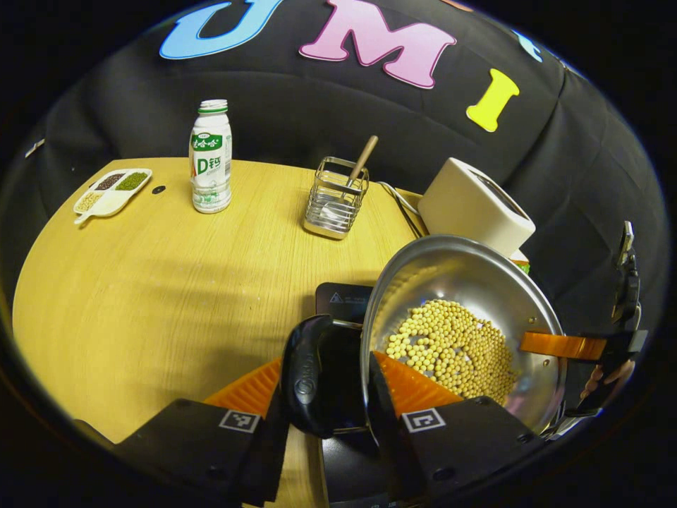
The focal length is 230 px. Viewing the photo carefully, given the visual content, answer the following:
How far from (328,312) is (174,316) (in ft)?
0.557

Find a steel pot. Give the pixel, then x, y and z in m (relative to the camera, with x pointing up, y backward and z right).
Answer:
(478, 282), at (-0.038, -0.236, 0.172)

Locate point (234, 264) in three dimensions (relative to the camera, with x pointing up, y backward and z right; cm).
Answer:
(-1.5, -26.5, -13.2)

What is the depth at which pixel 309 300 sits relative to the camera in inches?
10.26

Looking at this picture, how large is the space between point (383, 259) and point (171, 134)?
2.060 feet

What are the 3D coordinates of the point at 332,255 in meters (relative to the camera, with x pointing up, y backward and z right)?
(-0.002, -0.328, -0.009)

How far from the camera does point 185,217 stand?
0.293 metres

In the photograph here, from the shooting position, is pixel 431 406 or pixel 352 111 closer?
pixel 431 406

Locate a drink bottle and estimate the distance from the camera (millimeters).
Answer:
(211, 159), 243 millimeters

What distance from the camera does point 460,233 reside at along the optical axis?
34.3 cm

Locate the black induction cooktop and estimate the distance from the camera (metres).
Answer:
[343, 300], 0.204 metres

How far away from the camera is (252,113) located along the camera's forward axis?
0.423m

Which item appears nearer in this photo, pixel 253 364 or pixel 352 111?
pixel 253 364

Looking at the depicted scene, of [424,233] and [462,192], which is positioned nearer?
[462,192]

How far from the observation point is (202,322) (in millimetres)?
198

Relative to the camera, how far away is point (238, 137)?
0.465 meters

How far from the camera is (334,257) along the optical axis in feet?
1.065

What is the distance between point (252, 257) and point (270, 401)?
0.754ft

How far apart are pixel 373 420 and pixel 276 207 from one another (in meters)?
0.365

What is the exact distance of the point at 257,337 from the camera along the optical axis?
209mm

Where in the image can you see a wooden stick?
(364, 156)
